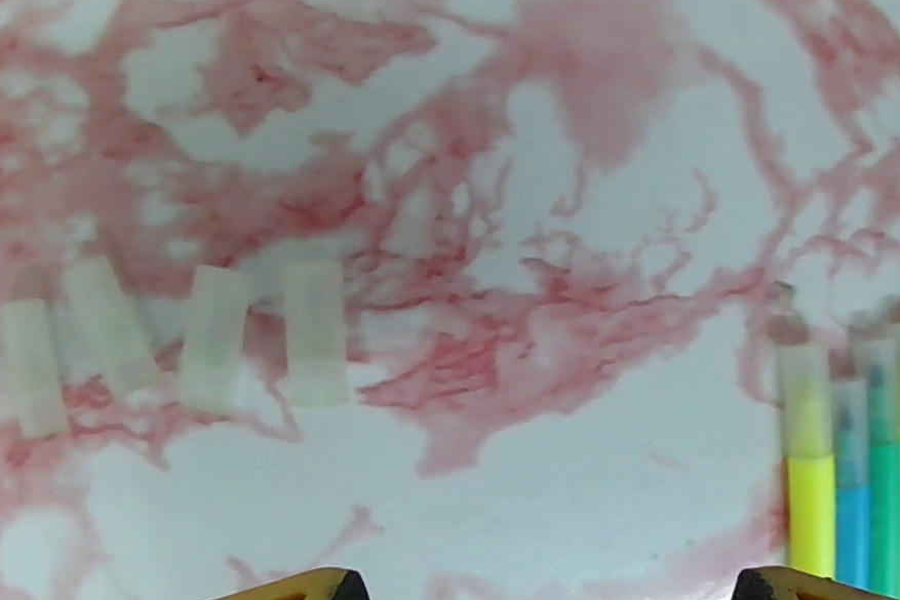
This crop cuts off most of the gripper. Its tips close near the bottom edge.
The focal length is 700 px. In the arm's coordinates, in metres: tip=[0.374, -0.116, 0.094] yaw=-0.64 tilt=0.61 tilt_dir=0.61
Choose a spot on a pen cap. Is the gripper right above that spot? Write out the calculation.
Pen cap: at (800, 365)
Spot straight below the gripper: (434, 468)
Gap right in the picture ≈ 0.110 m
Gap up in the picture ≈ 0.026 m
Picture right, in the arm's axes = (cos(yaw), sin(yaw)) = (cos(-0.64), sin(-0.64)) = (0.802, -0.597)
Picture up, in the arm's axes = (-sin(yaw), cos(yaw)) = (0.597, 0.802)
Move = gap right × picture right + gap up × picture up = 0.110 × (0.802, -0.597) + 0.026 × (0.597, 0.802) = (0.104, -0.045) m
Goal = tip + move = (0.374, -0.116) + (0.104, -0.045) = (0.478, -0.161) m
Length of the move = √(0.104² + (-0.045)²) = 0.113 m
Lined up (within 0.02 m)? 0.113 ≥ 0.02, so no
